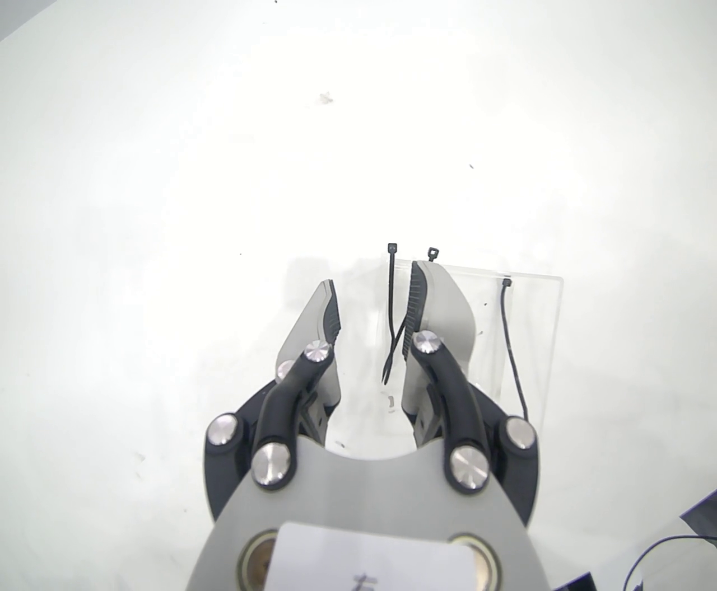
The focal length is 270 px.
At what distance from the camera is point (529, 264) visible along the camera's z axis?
0.593 ft

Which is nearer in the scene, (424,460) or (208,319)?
(424,460)

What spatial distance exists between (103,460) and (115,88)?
0.892 ft

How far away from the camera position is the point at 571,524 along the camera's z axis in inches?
7.43

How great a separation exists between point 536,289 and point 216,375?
0.741 feet

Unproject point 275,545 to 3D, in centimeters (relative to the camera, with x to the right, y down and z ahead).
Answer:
(-1.7, 4.8, 4.5)

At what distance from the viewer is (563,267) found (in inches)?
7.13

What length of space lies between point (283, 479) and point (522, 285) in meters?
0.180

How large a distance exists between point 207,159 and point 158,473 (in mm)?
227

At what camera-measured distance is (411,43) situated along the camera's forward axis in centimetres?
17.4

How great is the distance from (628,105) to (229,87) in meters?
0.276

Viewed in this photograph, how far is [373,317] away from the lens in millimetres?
180

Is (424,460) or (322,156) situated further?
(322,156)

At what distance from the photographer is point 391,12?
0.565 feet

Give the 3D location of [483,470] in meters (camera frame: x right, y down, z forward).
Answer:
(0.024, 0.040, 0.056)

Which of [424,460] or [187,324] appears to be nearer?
[424,460]

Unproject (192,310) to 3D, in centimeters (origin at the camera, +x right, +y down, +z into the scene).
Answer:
(-11.9, 1.9, 17.7)

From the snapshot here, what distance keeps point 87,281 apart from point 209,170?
4.69 inches

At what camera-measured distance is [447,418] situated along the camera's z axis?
0.223ft

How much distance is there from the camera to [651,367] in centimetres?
18.5

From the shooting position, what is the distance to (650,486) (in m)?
0.189
